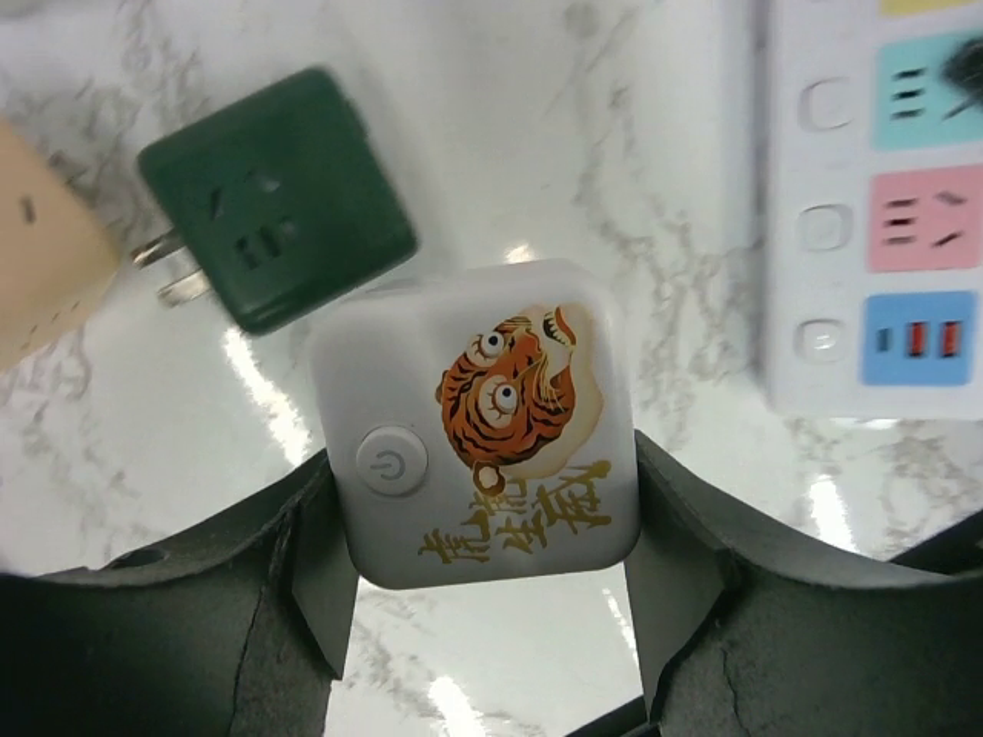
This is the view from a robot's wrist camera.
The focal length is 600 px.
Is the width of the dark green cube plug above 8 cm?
no
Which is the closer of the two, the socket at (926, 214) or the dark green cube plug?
the dark green cube plug
